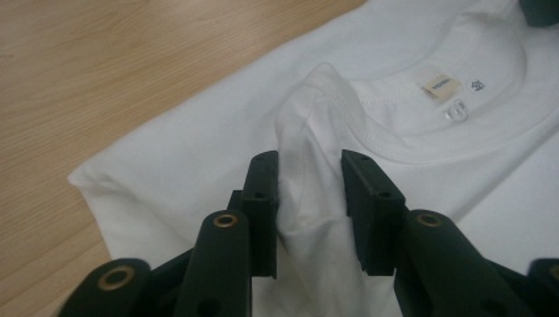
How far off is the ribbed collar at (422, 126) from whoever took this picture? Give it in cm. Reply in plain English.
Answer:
Depth: 13.3 cm.
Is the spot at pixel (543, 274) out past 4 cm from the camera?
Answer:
Yes.
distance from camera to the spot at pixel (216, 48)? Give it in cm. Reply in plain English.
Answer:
Approximately 18.8 cm.
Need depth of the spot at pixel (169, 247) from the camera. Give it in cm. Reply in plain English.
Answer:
It's 9.8 cm away.
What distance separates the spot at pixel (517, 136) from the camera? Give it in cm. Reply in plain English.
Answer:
The camera is 12.1 cm from the spot at pixel (517, 136).
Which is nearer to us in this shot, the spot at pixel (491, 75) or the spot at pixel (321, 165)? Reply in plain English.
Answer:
The nearer one is the spot at pixel (321, 165).
